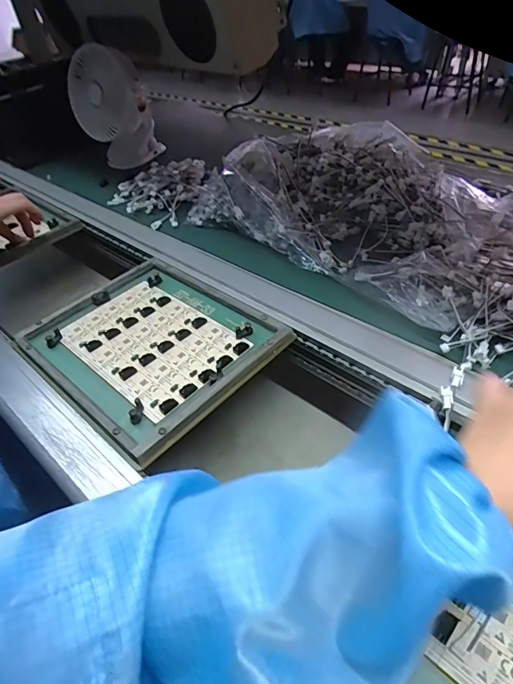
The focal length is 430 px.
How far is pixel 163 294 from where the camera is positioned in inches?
20.87

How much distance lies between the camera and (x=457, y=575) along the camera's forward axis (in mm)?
174

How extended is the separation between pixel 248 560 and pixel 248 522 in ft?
0.059

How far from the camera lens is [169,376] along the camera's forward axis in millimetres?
432

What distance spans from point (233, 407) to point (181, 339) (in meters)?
0.101

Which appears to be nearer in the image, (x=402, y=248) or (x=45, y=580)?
(x=45, y=580)

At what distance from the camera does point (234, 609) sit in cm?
19.5

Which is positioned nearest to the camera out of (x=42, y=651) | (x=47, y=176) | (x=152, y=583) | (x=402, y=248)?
(x=42, y=651)

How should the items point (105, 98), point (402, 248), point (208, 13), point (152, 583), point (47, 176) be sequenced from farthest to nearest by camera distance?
point (47, 176), point (105, 98), point (208, 13), point (402, 248), point (152, 583)

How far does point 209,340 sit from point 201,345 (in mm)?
11

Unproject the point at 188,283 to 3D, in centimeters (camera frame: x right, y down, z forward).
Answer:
(-8.4, -7.3, 52.9)

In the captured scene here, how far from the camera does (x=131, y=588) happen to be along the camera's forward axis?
0.198 m

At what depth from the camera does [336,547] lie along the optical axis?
20.6 centimetres

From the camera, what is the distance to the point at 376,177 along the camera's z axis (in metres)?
0.565

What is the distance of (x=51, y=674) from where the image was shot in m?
0.176

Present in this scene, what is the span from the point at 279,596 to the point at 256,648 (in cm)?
2.5

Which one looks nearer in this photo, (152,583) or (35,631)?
(35,631)

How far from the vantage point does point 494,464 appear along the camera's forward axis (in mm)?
225

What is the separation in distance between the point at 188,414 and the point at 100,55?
627 mm

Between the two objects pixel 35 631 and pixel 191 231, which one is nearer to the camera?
pixel 35 631

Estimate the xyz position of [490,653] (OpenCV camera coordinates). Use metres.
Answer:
(0.135, 0.179, 0.248)

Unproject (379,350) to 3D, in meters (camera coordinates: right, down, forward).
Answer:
(0.117, 0.008, 0.410)

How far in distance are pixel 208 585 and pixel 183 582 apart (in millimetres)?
13
